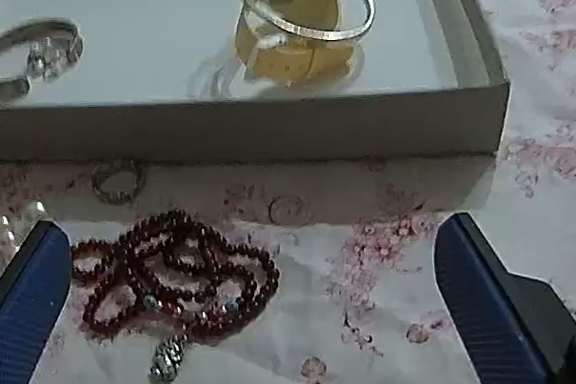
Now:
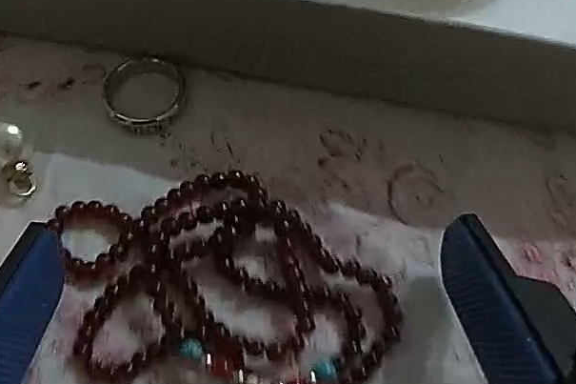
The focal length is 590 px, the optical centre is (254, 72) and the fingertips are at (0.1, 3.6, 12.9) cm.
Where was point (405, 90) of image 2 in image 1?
[272, 151]
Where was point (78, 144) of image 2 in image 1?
[80, 214]
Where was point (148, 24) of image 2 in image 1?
[115, 140]
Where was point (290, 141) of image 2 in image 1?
[208, 193]
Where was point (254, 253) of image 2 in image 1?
[186, 252]
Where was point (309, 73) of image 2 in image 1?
[213, 152]
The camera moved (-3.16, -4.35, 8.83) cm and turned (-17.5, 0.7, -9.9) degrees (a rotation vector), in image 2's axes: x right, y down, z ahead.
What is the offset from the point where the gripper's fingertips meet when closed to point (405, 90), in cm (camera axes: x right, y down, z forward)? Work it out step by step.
Same point in image 1: (272, 151)
Lens distortion: small
With the camera's turn undone = (272, 151) rotated by (17.5, -0.7, 9.9) degrees = (267, -28)
Disparity in x = 267 - 405 = -138 px
Pixels from centre = 267 - 254 = 13 px
Depth = (focal length * move right - pixels from centre * move ahead) / disparity = (590 * (-3.16) - 13 * 8.83) / (-138) = (-1864.4 - 114.79) / (-138) = -1979.19 / (-138) = 14.3 cm
Right of the camera = (x - centre x) * depth / focal length = (405 - 254) * 14.3 / 590 = 3.7 cm
Down from the camera = (y - centre y) * depth / focal length = (90 - 72) * 14.3 / 590 = 0.4 cm
From the fingertips = (right, down, depth) - fingertips = (3.7, 0.4, 14.3) - (0.1, 3.6, 12.9) = (3.6, -3.2, 1.4) cm
Is that point where the fingertips would close? no
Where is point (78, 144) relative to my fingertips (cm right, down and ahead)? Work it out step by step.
Same point in image 1: (80, 214)
Lens distortion: small
With the camera's turn undone = (80, 214) rotated by (17.5, -0.7, 9.9) degrees = (69, 0)
Disparity in y = 0 - 144 = -144 px
Pixels from centre = 0 - 72 = -72 px
Depth = (focal length * move down - pixels from centre * move ahead) / disparity = (590 * (-4.35) - (-72) * 8.83) / (-144) = (-2566.5 - (-635.76)) / (-144) = -1930.74 / (-144) = 13.4 cm
Right of the camera = (x - centre x) * depth / focal length = (78 - 254) * 13.4 / 590 = -4.0 cm
Down from the camera = (y - centre y) * depth / focal length = (144 - 72) * 13.4 / 590 = 1.6 cm
From the fingertips = (right, down, depth) - fingertips = (-4.0, 1.6, 13.4) - (0.1, 3.6, 12.9) = (-4.1, -2.0, 0.5) cm
Is that point where the fingertips would close? maybe
